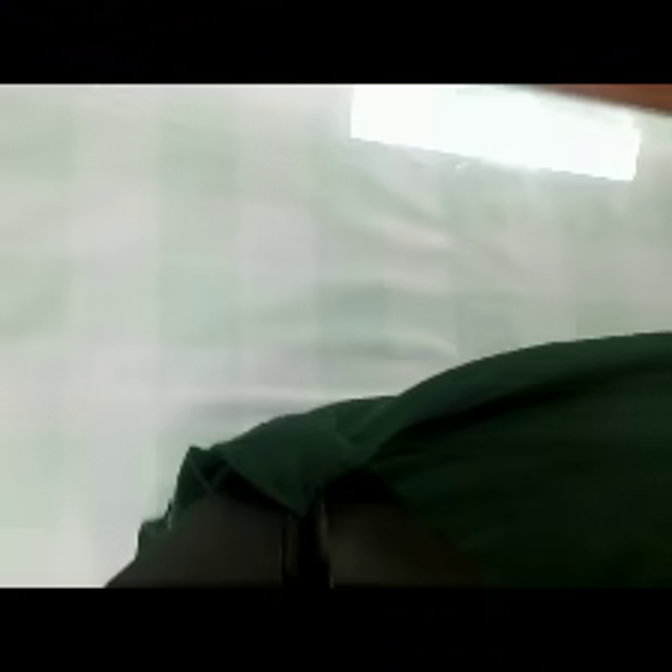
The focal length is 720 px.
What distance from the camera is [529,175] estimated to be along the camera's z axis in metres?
0.428

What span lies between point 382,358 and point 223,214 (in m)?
0.106

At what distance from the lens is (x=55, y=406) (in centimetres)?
30.4

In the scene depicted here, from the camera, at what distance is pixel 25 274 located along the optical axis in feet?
1.033

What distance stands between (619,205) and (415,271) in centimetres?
15.7

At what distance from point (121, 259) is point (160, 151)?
61 millimetres

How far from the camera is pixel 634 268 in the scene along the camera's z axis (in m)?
0.436

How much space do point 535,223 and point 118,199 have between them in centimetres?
23.5

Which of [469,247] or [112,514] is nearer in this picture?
[112,514]

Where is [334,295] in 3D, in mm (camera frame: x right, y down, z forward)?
(11, -26, 363)

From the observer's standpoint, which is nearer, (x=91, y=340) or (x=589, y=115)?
(x=91, y=340)

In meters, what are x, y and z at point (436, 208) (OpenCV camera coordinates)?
(0.068, -0.077, 0.398)

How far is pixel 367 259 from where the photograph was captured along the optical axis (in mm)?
375

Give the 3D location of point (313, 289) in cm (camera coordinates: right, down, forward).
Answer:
(0.0, -2.9, 36.0)

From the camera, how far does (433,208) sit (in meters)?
0.398

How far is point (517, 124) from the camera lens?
0.436 meters

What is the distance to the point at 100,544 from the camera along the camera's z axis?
0.295 metres

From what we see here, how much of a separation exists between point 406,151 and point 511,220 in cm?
7.3

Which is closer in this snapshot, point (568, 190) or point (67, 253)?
point (67, 253)

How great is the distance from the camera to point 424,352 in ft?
1.219

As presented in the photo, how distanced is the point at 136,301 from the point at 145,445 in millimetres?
66
